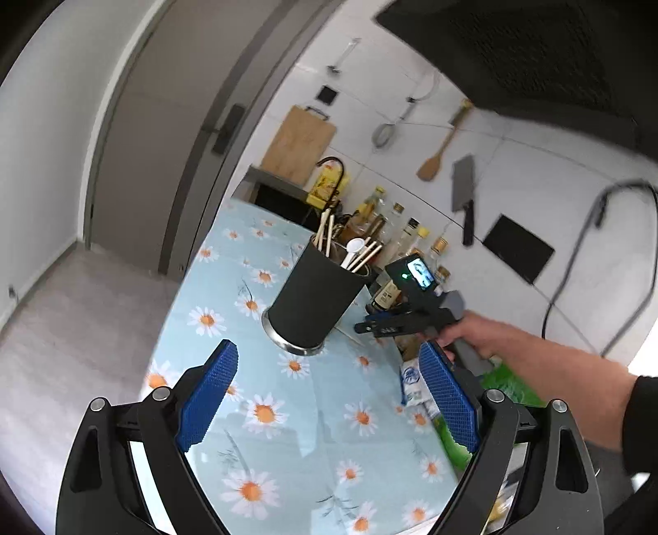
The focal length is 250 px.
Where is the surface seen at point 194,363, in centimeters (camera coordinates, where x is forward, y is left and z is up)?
(27.6, 17.2, -11.2)

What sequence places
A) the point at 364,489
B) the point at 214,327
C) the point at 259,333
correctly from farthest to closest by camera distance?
the point at 259,333, the point at 214,327, the point at 364,489

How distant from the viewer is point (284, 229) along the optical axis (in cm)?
81.0

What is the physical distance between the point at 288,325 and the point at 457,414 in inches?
12.93

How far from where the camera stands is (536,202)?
1.335 ft

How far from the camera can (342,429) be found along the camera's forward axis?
12.25 inches

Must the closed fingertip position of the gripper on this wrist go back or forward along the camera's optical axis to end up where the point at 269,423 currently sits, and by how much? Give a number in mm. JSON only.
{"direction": "forward", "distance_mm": 136}

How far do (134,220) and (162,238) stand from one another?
23.0 cm

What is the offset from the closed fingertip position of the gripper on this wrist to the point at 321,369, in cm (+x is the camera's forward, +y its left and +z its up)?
(26.4, 1.4, -11.8)

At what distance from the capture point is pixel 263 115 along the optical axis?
1057 millimetres

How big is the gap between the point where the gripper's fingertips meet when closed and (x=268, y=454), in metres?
0.207

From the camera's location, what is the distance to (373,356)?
0.498m

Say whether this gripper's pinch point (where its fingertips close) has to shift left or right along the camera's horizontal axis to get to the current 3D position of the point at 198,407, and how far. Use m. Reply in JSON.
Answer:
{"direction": "left", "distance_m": 0.047}

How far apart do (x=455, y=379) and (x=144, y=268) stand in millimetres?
1821

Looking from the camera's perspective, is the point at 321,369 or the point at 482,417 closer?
the point at 482,417

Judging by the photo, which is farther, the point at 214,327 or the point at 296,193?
the point at 296,193

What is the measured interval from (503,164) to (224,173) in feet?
4.075

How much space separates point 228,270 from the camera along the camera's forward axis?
474 millimetres

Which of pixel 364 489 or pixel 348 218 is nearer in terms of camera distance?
pixel 364 489

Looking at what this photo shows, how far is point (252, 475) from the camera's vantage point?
0.196 m

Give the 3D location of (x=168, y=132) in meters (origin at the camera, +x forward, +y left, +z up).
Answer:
(0.983, 0.856, 0.754)

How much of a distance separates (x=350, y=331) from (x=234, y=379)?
0.295 metres

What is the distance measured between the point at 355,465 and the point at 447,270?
0.466 meters

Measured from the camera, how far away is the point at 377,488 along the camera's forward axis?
0.243 meters

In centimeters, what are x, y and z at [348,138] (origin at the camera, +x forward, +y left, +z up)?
(119.4, -9.7, 71.2)

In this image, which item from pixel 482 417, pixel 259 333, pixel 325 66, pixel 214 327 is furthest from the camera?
pixel 325 66

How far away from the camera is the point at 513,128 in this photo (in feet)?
1.588
